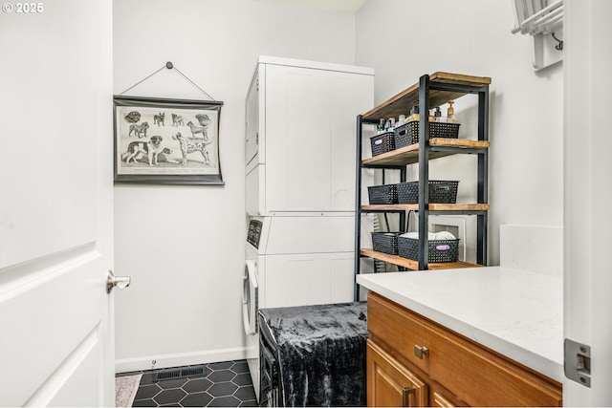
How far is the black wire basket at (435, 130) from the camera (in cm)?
162.1
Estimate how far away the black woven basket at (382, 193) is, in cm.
192.3
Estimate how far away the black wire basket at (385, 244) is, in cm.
192.9
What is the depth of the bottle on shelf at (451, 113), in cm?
161.3
